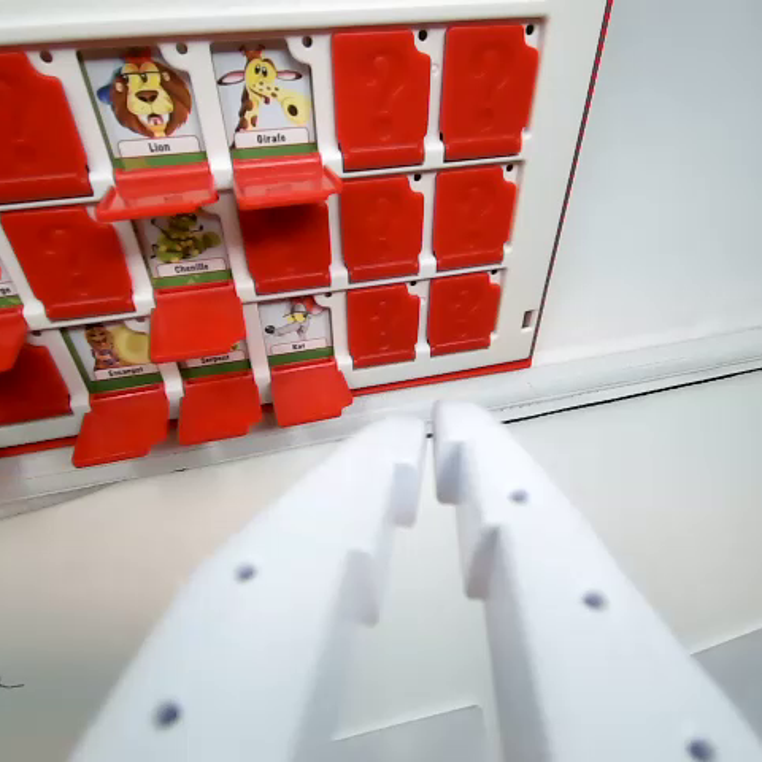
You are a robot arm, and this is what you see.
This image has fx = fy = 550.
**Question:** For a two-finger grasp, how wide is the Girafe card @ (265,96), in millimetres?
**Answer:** Roughly 24 millimetres.

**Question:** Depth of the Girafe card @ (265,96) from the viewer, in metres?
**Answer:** Its depth is about 0.15 metres.

